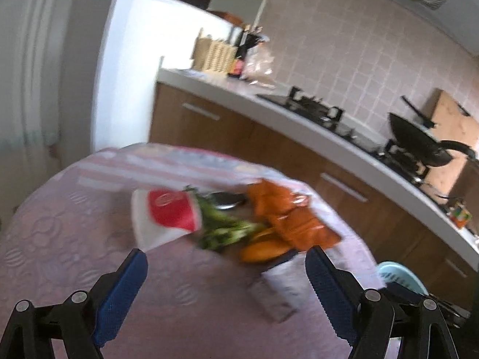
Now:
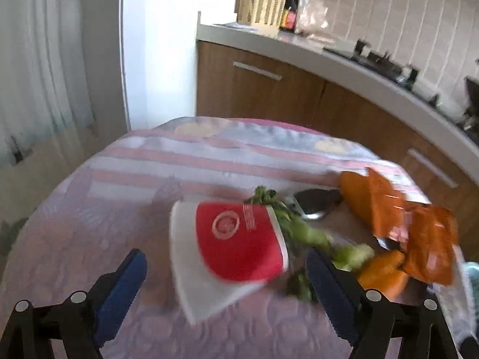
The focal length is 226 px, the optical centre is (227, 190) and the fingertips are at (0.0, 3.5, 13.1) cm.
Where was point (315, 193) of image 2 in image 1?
[226, 194]
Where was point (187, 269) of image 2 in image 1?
[141, 220]
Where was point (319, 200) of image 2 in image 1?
[229, 199]
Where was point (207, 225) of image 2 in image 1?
[153, 199]
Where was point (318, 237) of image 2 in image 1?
[223, 217]
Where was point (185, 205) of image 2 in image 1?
[141, 191]
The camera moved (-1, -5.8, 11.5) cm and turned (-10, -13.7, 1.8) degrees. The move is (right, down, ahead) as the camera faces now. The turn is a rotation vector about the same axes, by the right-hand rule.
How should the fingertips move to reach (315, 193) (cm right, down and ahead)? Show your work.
In image 1: (226, 194)
Lens distortion: small
Corrected for the turn = (226, 194) rotated by (10, 13.7, -1.8) degrees = (281, 153)
Shift in y = 153 − 193 = -40 px
Pixels from centre = 153 − 190 = -37 px
Depth = (focal length × move down − pixels from centre × move ahead) / shift = (226 × (-5.8) − (-37) × 11.5) / (-40) = (-1310.8 − (-425.5)) / (-40) = -885.3 / (-40) = 22.1 cm
Right of the camera ≈ 9.1 cm
Down from the camera ≈ 0.3 cm
From the fingertips = (right, down, depth) − fingertips = (9.1, 0.3, 22.1) − (0.0, 3.5, 13.1) = (9.1, -3.2, 9.0) cm
Would the fingertips close on that exact spot? no
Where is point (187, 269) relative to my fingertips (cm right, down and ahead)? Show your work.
In image 1: (141, 220)
Lens distortion: small
Corrected for the turn = (141, 220) rotated by (10, 13.7, -1.8) degrees = (200, 181)
Shift in y = 181 − 269 = -88 px
Pixels from centre = 181 − 190 = -9 px
Depth = (focal length × move down − pixels from centre × move ahead) / shift = (226 × (-5.8) − (-9) × 11.5) / (-88) = (-1310.8 − (-103.5)) / (-88) = -1207.3 / (-88) = 13.7 cm
Right of the camera ≈ -2.6 cm
Down from the camera ≈ 5.1 cm
From the fingertips = (right, down, depth) − fingertips = (-2.6, 5.1, 13.7) − (0.0, 3.5, 13.1) = (-2.6, 1.6, 0.6) cm
Would the fingertips close on that exact spot? maybe
